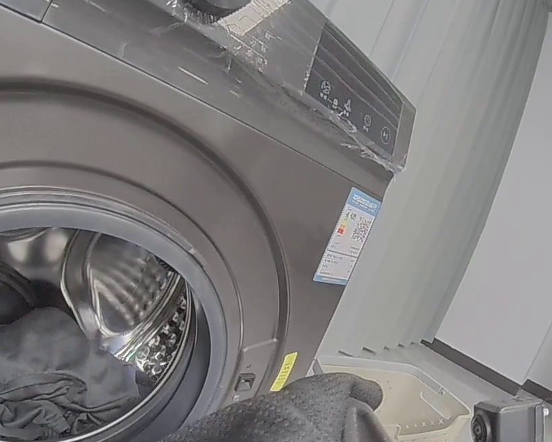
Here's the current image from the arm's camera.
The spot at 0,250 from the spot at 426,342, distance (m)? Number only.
2.46
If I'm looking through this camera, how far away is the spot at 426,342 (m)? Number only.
2.26
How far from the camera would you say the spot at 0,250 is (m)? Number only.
0.44
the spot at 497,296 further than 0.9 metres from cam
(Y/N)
Y
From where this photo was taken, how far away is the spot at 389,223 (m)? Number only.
1.46
